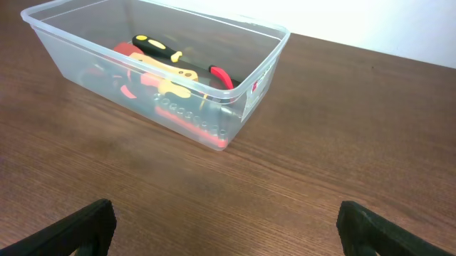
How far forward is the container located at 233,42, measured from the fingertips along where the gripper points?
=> 32cm.
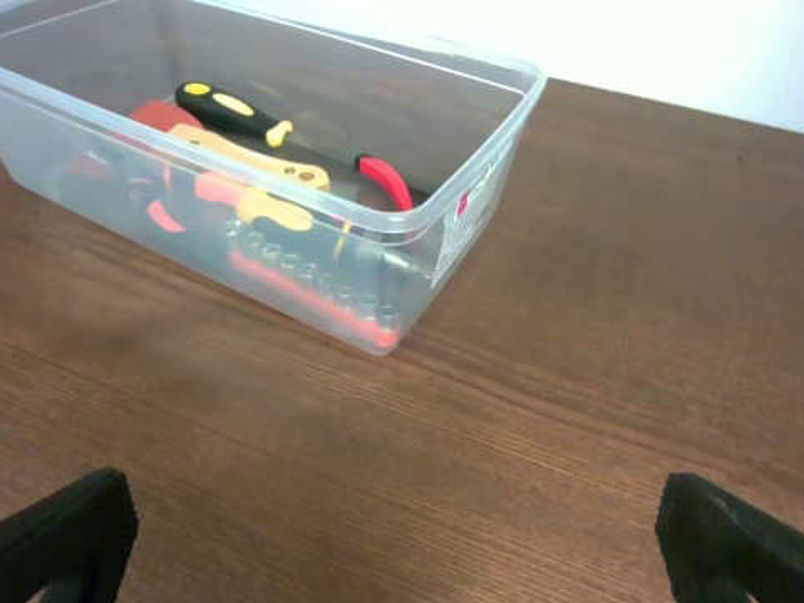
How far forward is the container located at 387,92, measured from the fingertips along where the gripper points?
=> 33cm.
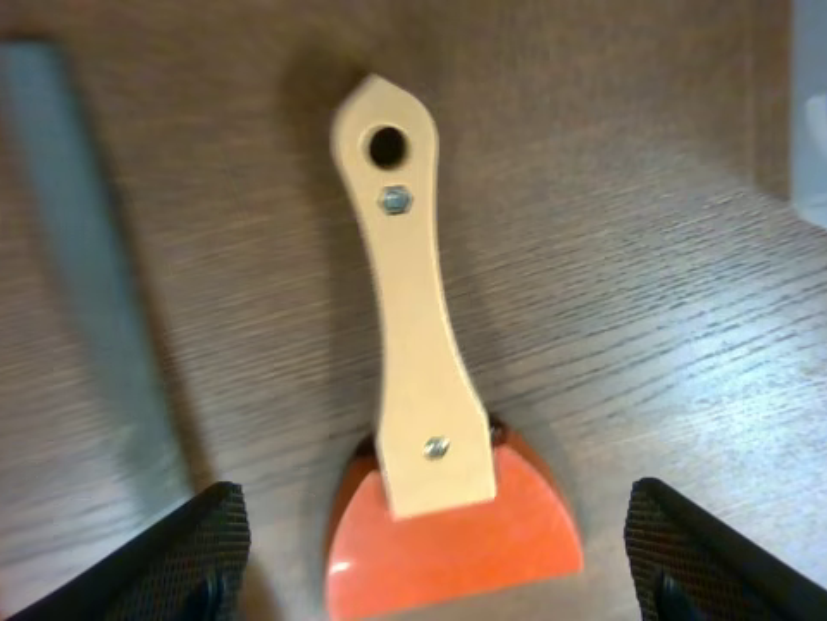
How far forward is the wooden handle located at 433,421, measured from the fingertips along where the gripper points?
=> 6cm.
